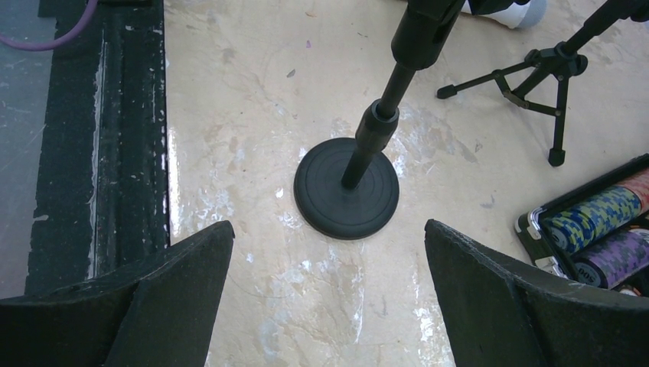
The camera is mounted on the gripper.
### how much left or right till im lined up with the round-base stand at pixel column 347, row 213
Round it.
2 centimetres to the right, more or less.

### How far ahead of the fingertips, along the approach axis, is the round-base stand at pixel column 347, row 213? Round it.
13 centimetres from the fingertips.

